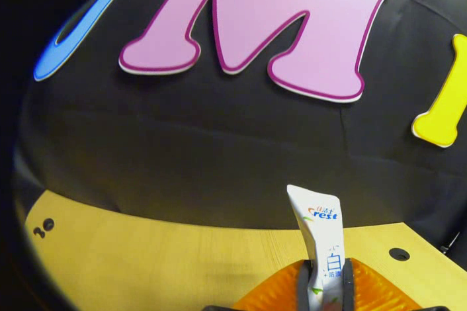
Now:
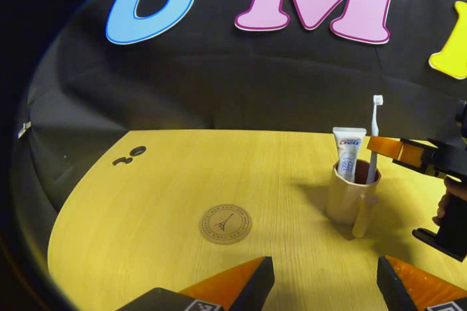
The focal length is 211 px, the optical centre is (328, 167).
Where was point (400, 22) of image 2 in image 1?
[380, 66]
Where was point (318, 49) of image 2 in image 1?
[246, 110]
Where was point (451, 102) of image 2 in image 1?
[430, 178]
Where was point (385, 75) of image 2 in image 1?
[351, 154]
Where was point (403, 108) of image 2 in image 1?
[371, 195]
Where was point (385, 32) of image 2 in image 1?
[358, 82]
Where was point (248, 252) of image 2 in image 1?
out of view
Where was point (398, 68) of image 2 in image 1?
[370, 140]
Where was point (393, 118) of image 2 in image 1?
[359, 208]
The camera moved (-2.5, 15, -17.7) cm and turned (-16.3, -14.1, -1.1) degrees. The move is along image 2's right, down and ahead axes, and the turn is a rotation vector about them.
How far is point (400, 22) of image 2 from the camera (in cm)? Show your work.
Match in image 1: (380, 66)
Lens distortion: too large to triangulate
Estimated depth ≈ 38.4 cm
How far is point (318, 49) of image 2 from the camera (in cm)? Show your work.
Match in image 1: (246, 110)
Lens distortion: too large to triangulate
Estimated depth ≈ 42.4 cm
